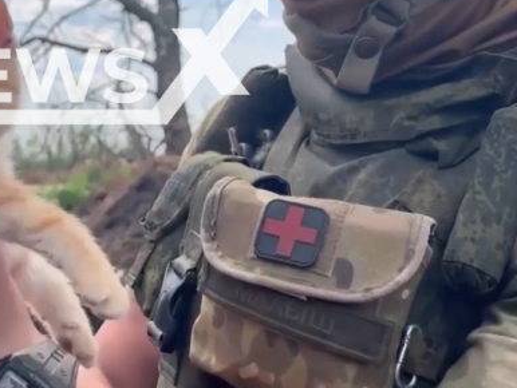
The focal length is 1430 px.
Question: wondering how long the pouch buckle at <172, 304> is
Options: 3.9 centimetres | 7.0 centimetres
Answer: 7.0 centimetres

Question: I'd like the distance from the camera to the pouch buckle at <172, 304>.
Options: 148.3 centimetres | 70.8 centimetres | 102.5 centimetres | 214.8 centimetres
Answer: 102.5 centimetres

